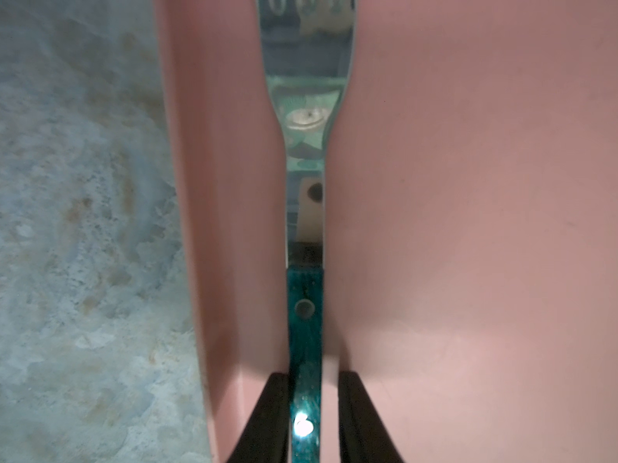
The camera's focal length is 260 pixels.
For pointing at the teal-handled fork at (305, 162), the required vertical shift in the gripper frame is up.
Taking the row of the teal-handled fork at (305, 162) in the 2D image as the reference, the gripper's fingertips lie below it.
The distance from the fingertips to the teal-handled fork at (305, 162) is 7.3cm.
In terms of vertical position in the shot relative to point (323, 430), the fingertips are further up.
